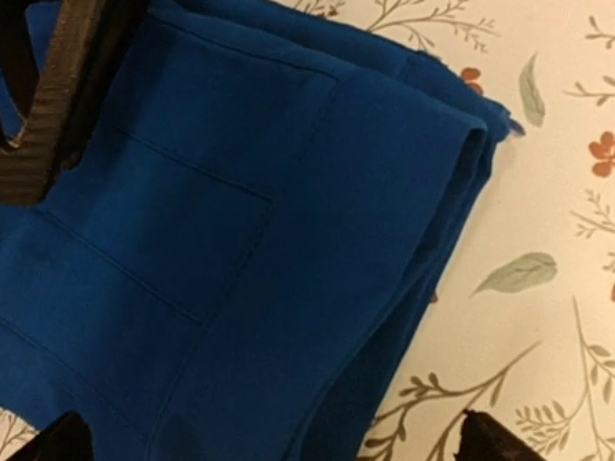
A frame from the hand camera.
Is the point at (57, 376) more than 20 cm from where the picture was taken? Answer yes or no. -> no
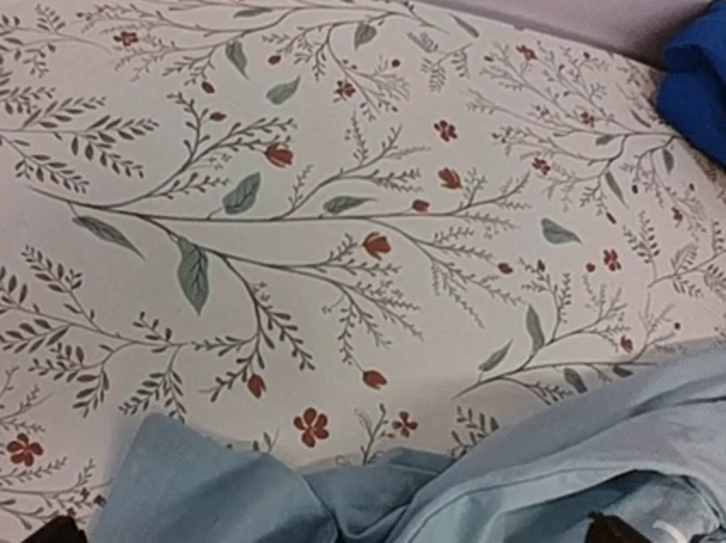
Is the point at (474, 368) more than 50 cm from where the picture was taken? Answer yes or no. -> no
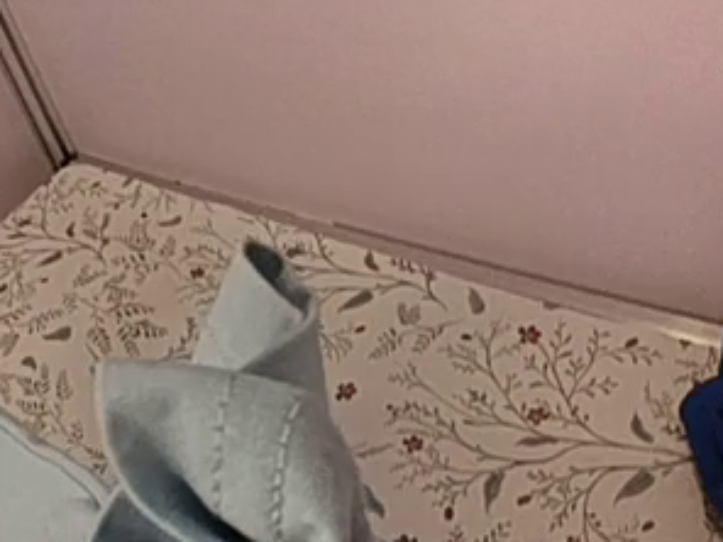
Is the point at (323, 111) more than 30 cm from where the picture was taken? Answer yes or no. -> yes
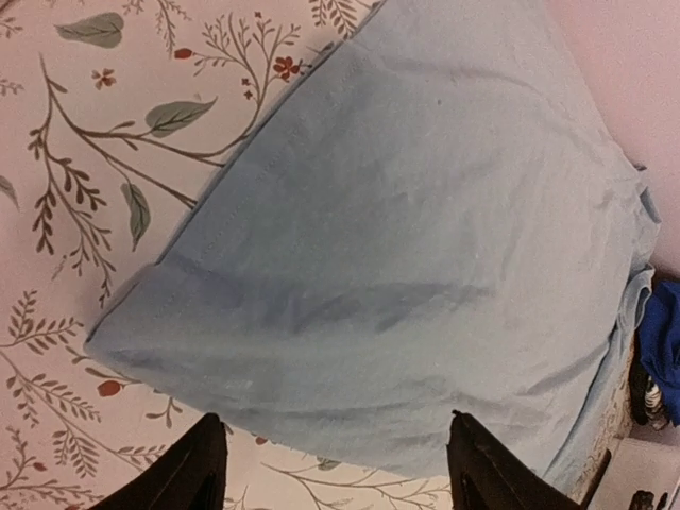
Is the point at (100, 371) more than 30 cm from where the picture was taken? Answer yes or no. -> no
